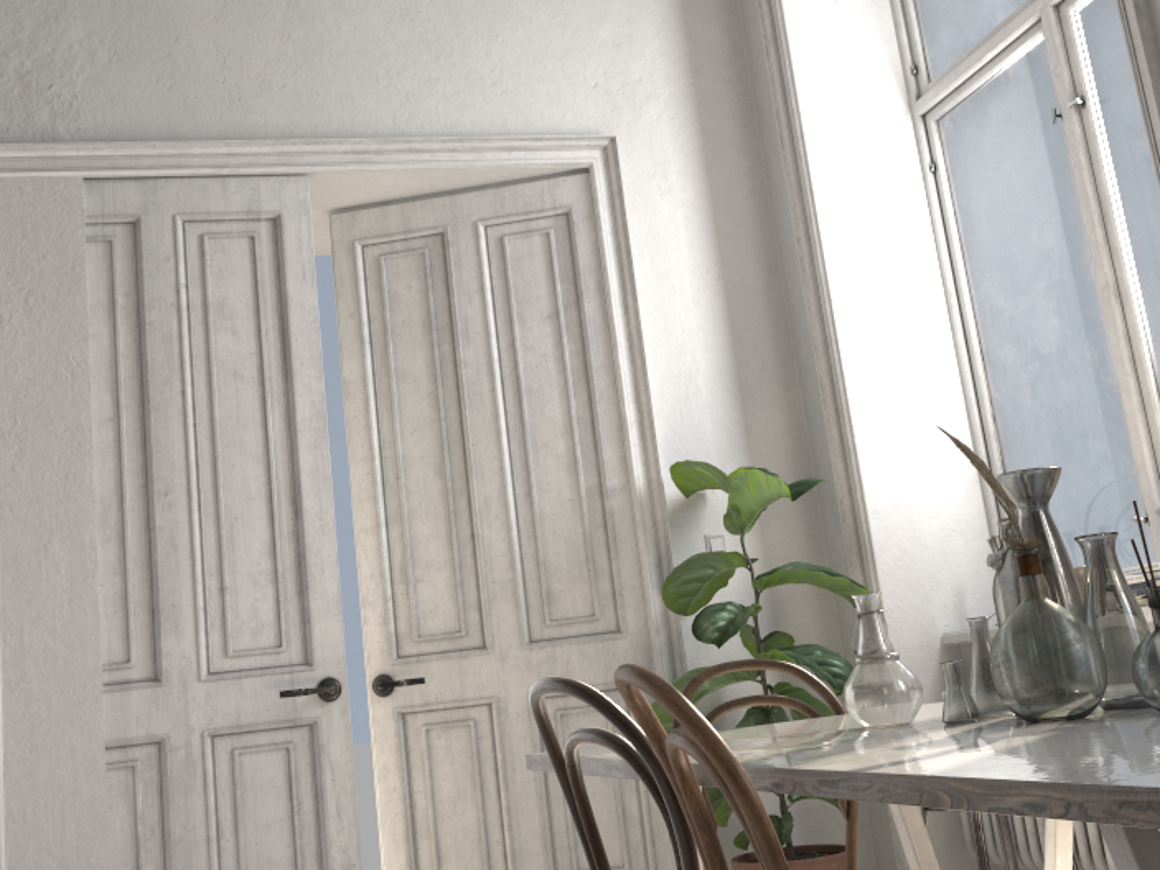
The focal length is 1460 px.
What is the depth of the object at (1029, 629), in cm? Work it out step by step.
Opposite edges: (1034, 538), (1033, 721)
Physical span ≈ 28.5 cm
Span in the image = sqrt((1034 - 1033)^2 + (721 - 538)^2) = 183 px
Distance from the camera = focal length * physical span / span in the image = 1460 * 28.5 / 183 = 227.4 cm
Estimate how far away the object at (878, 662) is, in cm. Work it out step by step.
Opposite edges: (879, 593), (879, 728)
Physical span ≈ 22.9 cm
Span in the image = 728 - 593 = 135 px
Distance from the camera = focal length * physical span / span in the image = 1460 * 22.9 / 135 = 247.7 cm
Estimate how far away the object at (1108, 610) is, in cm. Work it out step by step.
Opposite edges: (1099, 532), (1135, 707)
Physical span ≈ 26.7 cm
Span in the image = sqrt((1135 - 1099)^2 + (707 - 532)^2) = 179 px
Distance from the camera = focal length * physical span / span in the image = 1460 * 26.7 / 179 = 217.8 cm
